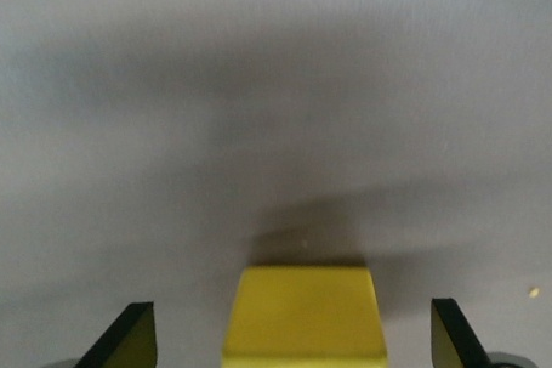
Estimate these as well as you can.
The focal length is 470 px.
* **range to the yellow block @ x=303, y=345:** 14 cm
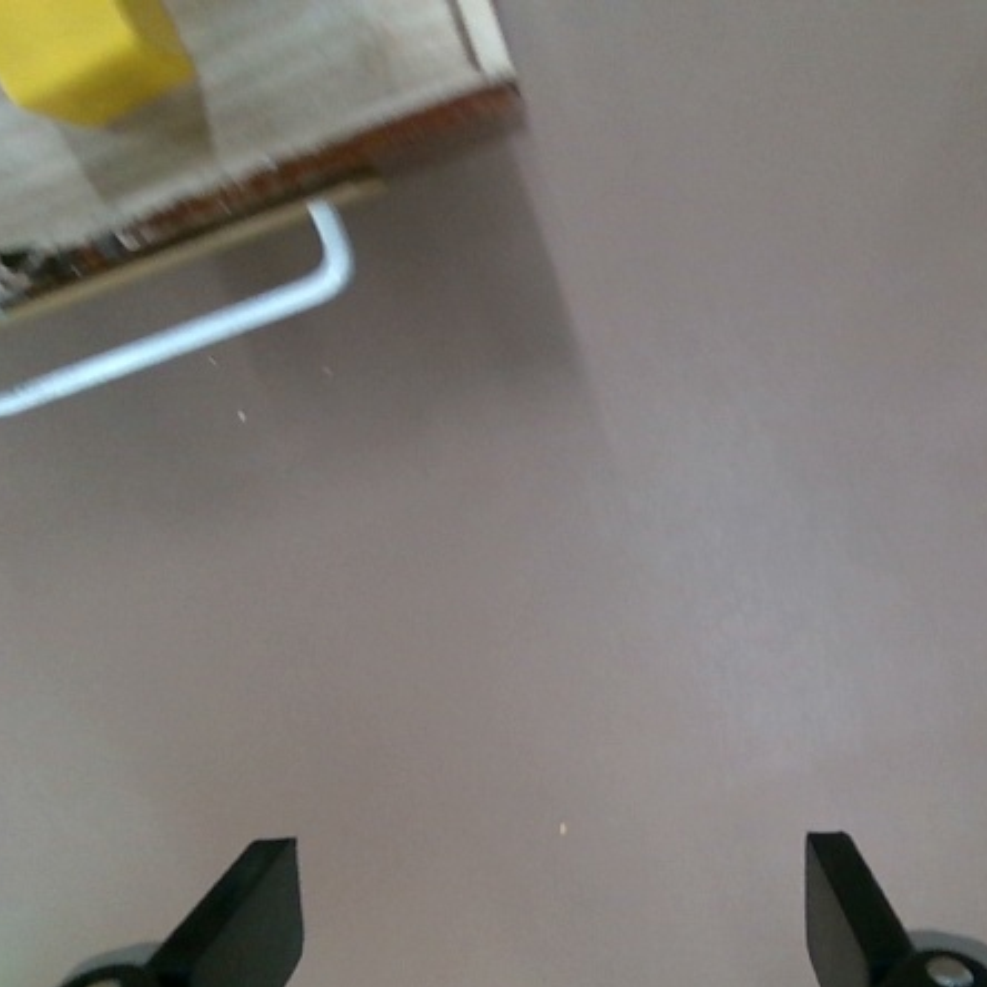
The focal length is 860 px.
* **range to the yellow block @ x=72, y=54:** 28 cm
